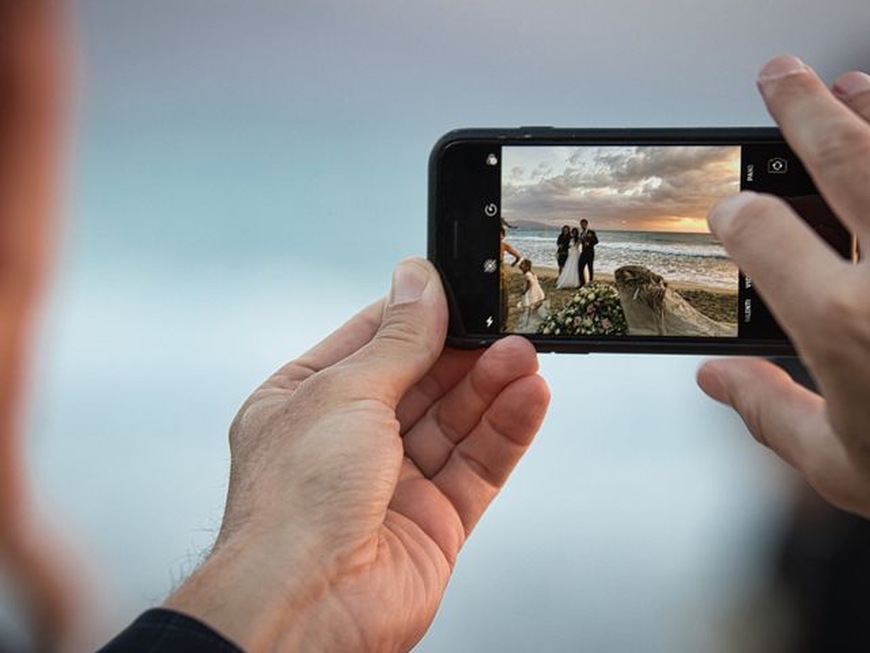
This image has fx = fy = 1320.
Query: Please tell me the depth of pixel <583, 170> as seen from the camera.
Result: 43.6 cm
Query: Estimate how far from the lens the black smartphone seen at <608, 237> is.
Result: 43.7 cm
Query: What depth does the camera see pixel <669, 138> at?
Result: 43.1 cm
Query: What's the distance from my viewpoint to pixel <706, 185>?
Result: 43.2 cm
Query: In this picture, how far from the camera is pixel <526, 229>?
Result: 44.2 cm
